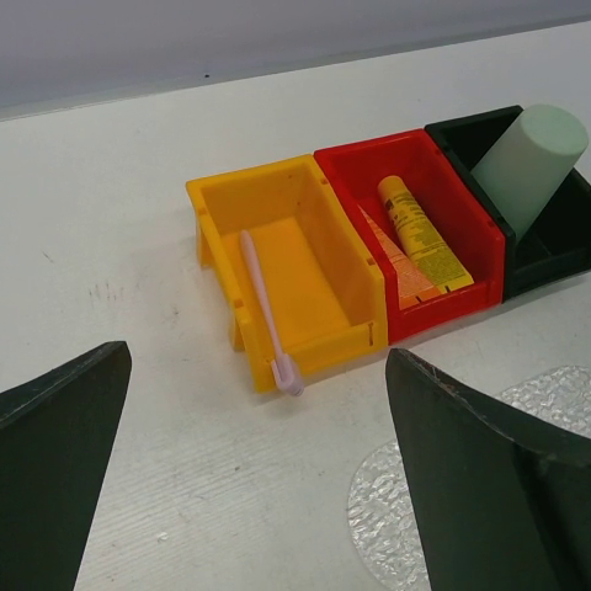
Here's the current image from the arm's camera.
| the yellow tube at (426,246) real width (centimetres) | 3.5 |
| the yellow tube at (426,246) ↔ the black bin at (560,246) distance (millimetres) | 166 |
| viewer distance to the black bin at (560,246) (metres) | 0.498 |
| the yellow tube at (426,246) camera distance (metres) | 0.445 |
